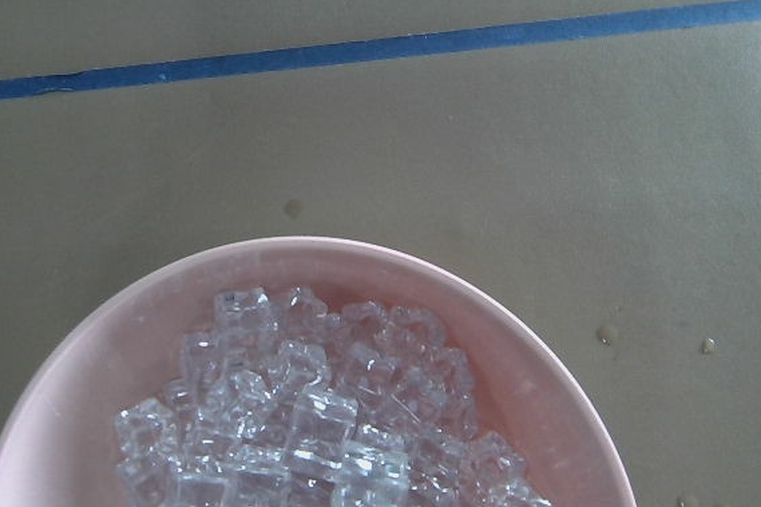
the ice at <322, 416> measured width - 2.2 centimetres.
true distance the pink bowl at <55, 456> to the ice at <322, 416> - 9.7 centimetres.
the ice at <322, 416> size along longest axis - 3.2 centimetres.
